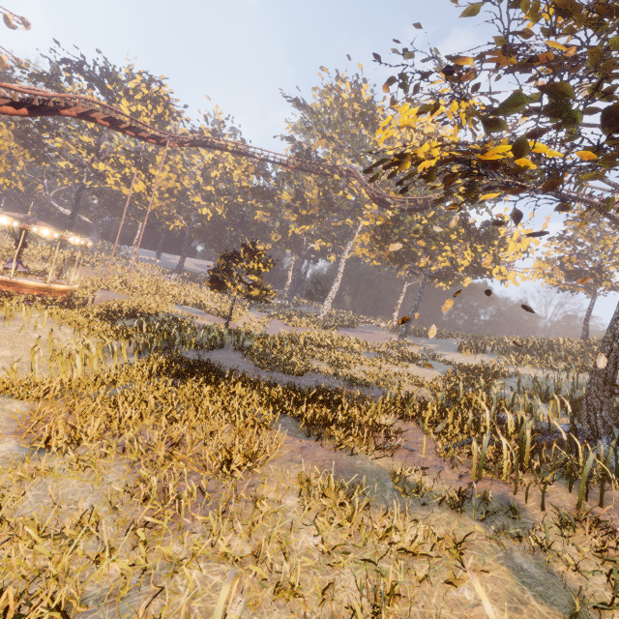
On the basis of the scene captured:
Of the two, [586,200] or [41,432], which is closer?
[41,432]

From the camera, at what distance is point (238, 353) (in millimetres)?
15961

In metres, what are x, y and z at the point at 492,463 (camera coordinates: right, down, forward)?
(3.83, 3.23, 6.47)

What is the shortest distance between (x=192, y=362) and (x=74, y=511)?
7.63 m

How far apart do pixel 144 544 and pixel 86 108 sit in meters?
23.6

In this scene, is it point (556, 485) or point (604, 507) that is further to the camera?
point (556, 485)

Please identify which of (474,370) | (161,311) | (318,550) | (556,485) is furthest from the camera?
(161,311)

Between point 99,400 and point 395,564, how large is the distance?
304 inches

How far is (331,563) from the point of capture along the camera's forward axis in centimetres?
389

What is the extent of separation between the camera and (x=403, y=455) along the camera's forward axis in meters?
6.99

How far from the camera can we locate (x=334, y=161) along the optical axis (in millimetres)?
47375

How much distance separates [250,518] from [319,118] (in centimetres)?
6028

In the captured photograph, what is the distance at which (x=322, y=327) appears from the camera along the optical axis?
34656 mm

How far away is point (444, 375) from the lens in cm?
1600

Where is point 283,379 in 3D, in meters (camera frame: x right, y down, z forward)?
(-1.01, 2.77, 12.23)

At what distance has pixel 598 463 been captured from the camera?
6.67 metres

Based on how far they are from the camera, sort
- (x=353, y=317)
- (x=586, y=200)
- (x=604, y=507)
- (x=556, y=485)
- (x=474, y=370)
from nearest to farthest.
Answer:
(x=604, y=507) → (x=556, y=485) → (x=586, y=200) → (x=474, y=370) → (x=353, y=317)

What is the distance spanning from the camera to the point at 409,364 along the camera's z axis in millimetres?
18562

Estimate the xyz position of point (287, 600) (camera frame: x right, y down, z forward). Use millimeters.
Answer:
(-233, 3109, 3311)

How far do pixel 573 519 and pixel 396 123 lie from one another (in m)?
8.73

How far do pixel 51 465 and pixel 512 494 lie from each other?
8351 millimetres

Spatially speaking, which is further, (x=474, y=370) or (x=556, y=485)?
(x=474, y=370)

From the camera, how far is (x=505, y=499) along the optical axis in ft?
18.4
